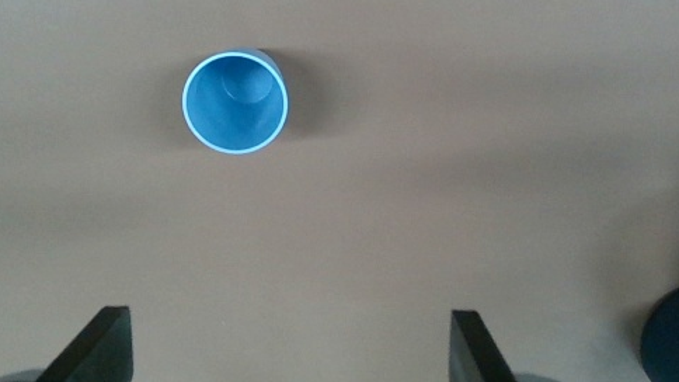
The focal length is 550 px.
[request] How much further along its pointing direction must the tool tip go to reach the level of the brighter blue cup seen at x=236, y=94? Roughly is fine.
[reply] Estimated 0.35 m.
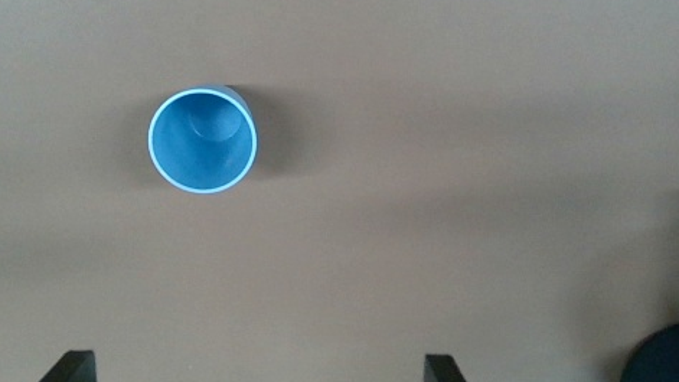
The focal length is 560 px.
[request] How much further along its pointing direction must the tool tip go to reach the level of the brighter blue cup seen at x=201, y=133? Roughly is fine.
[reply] Estimated 0.35 m.
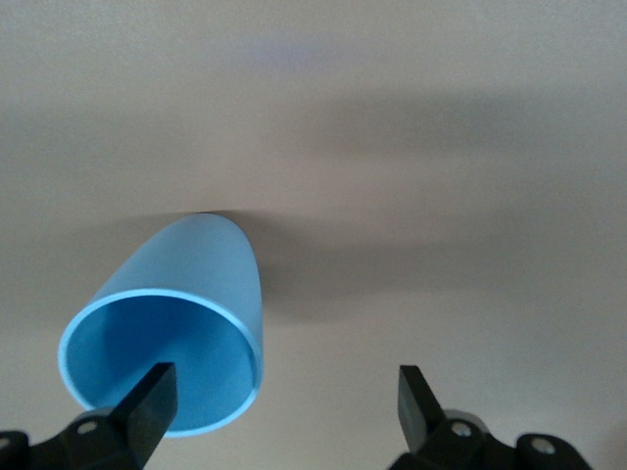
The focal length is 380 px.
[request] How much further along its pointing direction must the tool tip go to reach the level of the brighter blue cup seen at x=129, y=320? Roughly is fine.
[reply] Estimated 0.04 m.
